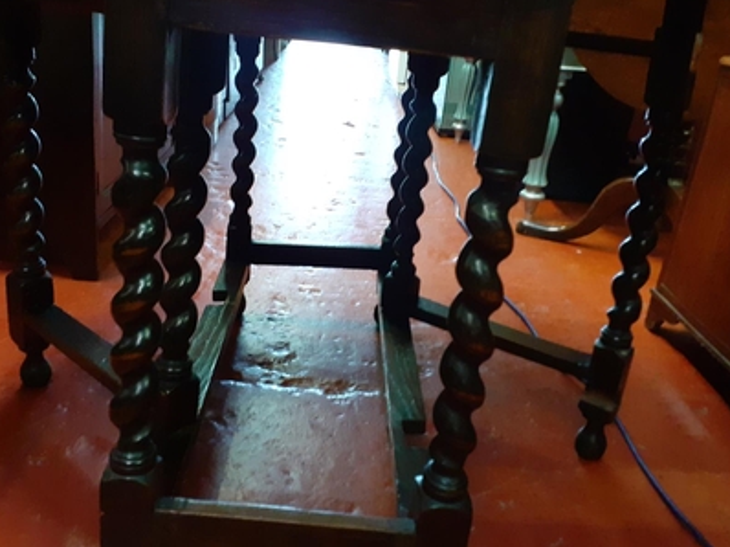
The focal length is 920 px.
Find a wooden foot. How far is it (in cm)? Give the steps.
Pixel: (591, 217)
Edges: (525, 235), (635, 193)
Size in the image = sqrt((635 - 525)^2 + (235 - 193)^2) = 118 px
Real size ≈ 26.9 cm
Depth = focal length * real size / size in the image = 920 * 26.9 / 118 = 209.7 cm
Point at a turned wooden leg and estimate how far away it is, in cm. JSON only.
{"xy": [646, 208], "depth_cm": 129.0}
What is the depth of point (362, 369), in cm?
150.8
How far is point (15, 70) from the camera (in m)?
1.215
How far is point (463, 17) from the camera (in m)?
0.893
